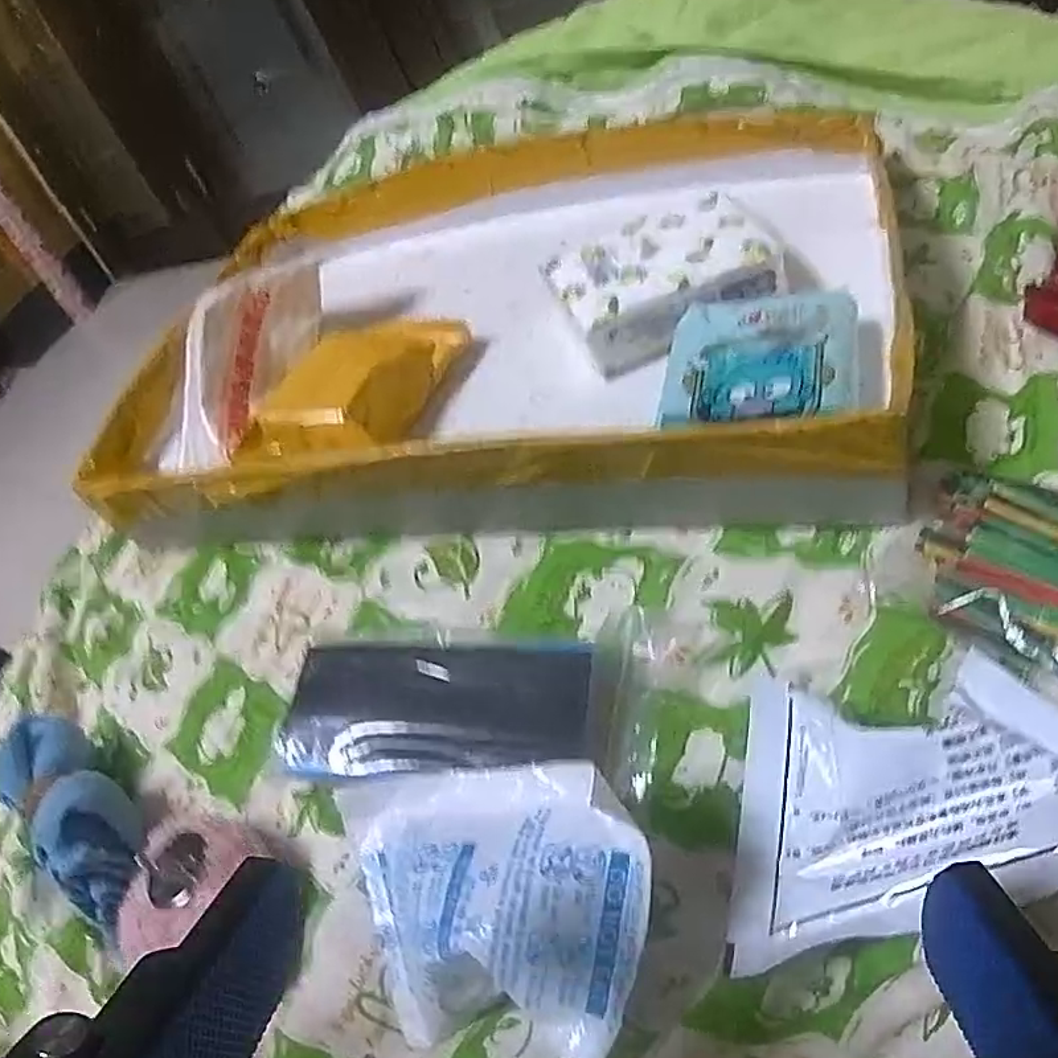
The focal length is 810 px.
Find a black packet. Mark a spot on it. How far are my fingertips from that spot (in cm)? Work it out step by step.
Where the fingertips would meet: at (617, 859), depth ≈ 12.9 cm
Black packet: at (452, 704), depth ≈ 18.7 cm
Forward = object depth - fingertip depth = 18.7 - 12.9 = 5.8 cm
Right of the fingertips ≈ -3.8 cm
Down from the fingertips ≈ -2.0 cm
Straight-line distance = √(forward² + right² + down²) = √(5.8² + (-3.8)² + (-2.0)²) = 7.2 cm
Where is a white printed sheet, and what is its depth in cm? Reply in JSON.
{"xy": [902, 803], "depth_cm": 14.7}
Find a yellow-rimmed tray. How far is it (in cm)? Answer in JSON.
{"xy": [492, 466], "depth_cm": 20.2}
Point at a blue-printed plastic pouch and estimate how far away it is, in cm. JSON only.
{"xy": [512, 915], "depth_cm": 14.9}
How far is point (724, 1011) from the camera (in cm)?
15.1
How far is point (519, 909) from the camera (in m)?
0.149
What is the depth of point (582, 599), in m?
0.217
